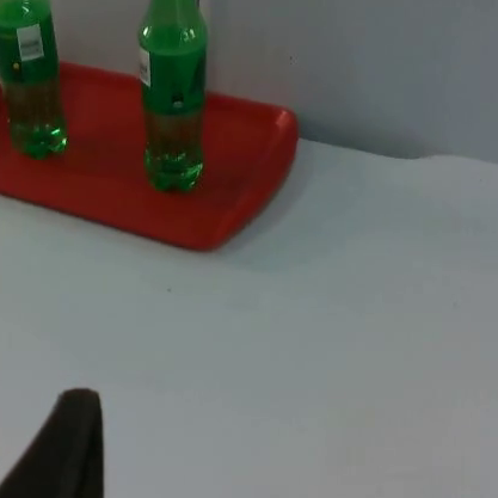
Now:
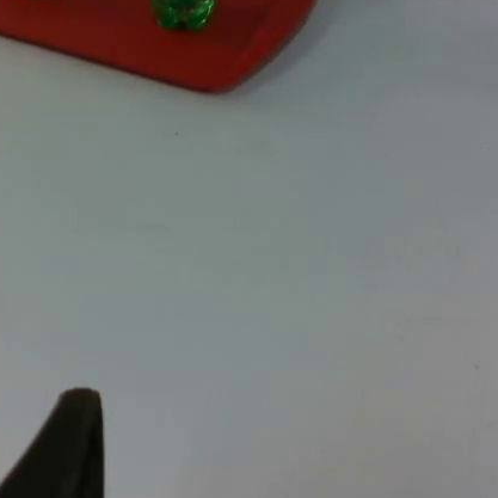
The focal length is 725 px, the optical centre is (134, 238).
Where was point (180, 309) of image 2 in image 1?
[175, 465]
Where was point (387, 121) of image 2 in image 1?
[361, 278]
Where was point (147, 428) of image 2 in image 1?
out of view
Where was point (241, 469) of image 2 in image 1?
out of view
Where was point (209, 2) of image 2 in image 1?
[197, 167]
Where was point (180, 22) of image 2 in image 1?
[172, 185]
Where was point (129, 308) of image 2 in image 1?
[127, 464]
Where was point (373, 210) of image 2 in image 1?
[351, 365]
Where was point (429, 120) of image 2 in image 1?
[399, 277]
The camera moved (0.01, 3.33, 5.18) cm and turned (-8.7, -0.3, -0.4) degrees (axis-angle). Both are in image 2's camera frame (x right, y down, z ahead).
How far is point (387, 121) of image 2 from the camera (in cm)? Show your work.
In image 1: (361, 278)
Lens distortion: small
Corrected for the turn = (361, 278) rotated by (8.7, 0.3, 0.4) degrees = (366, 169)
Parallax in y = 169 - 121 = 48 px
Pixels from centre = 169 - 238 = -69 px
Depth = (focal length * move down - pixels from centre * move ahead) / parallax = (725 * 3.33 - (-69) * 5.18) / 48 = (2414.25 - (-357.42)) / 48 = 2771.67 / 48 = 57.7 cm
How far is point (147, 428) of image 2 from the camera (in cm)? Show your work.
In image 1: out of view, so can't triangulate
Depth ≈ 42.0 cm
